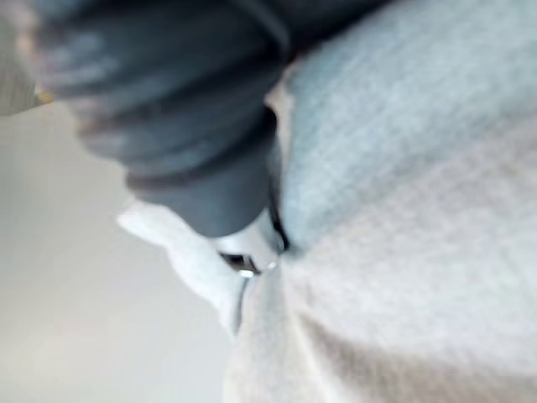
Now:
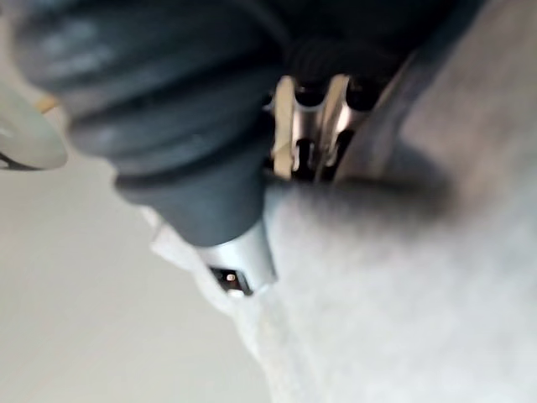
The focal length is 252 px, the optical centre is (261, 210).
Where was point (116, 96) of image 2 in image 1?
on the gripper
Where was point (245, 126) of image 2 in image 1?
on the gripper
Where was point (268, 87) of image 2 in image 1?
on the gripper
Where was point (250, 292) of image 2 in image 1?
on the gripper
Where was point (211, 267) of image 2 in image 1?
on the gripper
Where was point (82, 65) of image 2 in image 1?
on the gripper
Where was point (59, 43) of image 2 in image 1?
on the gripper
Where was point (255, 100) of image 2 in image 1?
on the gripper
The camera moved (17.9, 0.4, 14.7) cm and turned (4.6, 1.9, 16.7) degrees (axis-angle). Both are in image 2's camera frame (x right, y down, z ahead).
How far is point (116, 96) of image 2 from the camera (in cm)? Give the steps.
In image 1: it moves with the camera, so can't triangulate
Estimated depth ≈ 5.4 cm
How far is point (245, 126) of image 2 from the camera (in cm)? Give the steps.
In image 1: it moves with the camera, so can't triangulate
Estimated depth ≈ 6.4 cm
